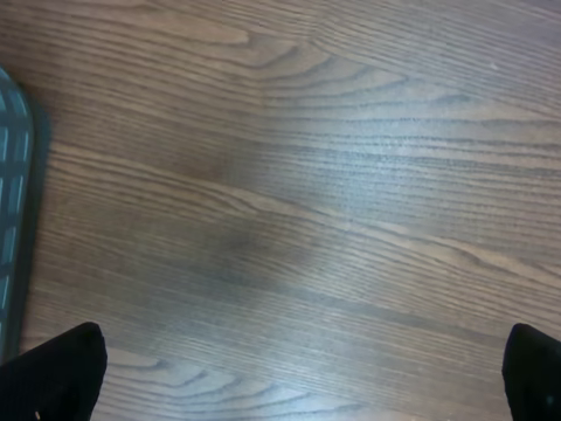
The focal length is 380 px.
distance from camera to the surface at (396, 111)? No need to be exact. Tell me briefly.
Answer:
Roughly 31 centimetres from the viewpoint.
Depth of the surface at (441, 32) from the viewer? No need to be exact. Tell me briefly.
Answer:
30 centimetres from the camera.
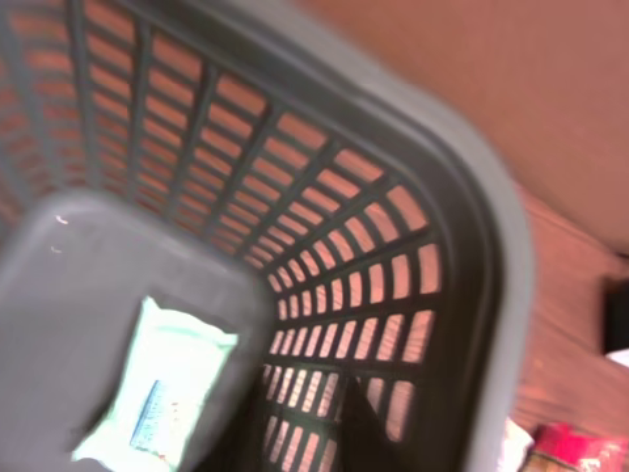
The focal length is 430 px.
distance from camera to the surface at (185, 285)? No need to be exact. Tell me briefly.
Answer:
Roughly 37 centimetres from the viewpoint.
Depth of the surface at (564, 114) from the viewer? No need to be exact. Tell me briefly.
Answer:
52 centimetres from the camera.
